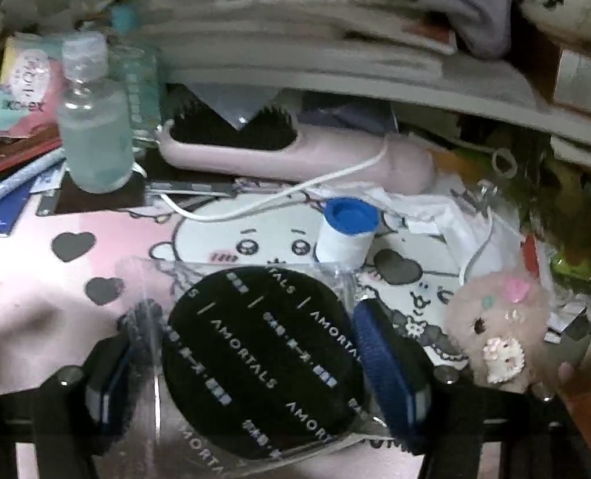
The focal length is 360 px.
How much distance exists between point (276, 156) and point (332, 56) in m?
0.079

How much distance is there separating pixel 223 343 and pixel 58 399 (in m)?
0.050

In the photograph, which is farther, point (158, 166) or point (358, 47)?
point (158, 166)

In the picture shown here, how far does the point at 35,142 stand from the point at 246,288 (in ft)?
0.778

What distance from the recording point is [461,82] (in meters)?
0.204

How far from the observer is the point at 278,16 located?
231mm

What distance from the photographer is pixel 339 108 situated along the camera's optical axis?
252 millimetres

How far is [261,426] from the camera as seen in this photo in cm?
8.8

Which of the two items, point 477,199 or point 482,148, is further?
point 482,148

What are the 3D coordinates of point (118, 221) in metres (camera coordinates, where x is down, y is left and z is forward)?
(-0.010, 0.109, 0.201)

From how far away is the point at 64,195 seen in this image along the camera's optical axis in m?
0.207

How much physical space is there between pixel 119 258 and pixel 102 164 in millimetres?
65

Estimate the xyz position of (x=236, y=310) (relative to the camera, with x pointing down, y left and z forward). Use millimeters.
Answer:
(22, 18, 109)

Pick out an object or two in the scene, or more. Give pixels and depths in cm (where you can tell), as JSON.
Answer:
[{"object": "pink desk mat", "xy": [38, 282], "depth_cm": 15.9}, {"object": "clear plastic bag", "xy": [242, 399]}, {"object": "little fuzzy pink charm", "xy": [498, 329], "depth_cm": 13.4}]

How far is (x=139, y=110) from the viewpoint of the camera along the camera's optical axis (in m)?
0.231

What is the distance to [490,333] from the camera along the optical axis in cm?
13.4

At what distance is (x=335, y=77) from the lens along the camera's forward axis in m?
0.218

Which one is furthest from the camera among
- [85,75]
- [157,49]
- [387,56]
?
[157,49]
